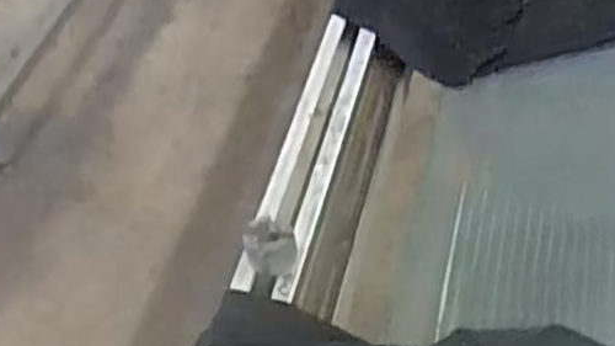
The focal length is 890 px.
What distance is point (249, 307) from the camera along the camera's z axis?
670mm

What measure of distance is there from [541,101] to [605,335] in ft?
0.954

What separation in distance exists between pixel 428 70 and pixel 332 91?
0.102m

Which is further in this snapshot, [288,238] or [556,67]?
[556,67]

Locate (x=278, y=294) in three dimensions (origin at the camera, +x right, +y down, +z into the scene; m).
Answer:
(-0.021, 0.092, 0.674)

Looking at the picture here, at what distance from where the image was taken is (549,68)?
87.5 centimetres

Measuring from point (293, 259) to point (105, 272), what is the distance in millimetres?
1150

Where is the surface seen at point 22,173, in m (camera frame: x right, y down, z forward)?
(-0.584, 0.004, 1.954)

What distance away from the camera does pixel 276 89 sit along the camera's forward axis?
1958 mm

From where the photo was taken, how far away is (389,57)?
0.896 metres

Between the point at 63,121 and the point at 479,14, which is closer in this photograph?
the point at 479,14

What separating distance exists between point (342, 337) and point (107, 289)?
3.775 ft

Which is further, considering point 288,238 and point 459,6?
point 459,6

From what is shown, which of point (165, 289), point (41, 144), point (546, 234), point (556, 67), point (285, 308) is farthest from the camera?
point (41, 144)

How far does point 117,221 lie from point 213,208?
0.198 meters

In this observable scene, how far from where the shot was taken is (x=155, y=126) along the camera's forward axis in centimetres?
206.2

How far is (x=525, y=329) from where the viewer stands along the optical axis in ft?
2.137

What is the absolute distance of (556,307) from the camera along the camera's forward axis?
67.7 centimetres

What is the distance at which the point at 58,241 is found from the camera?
184.0 cm

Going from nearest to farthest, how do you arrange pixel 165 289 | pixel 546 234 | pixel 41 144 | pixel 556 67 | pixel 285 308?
pixel 285 308 → pixel 546 234 → pixel 556 67 → pixel 165 289 → pixel 41 144

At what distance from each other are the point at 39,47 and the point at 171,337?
0.861 metres

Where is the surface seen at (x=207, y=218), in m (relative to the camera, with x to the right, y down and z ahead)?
(-0.196, 0.092, 1.814)

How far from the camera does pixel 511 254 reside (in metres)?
0.739
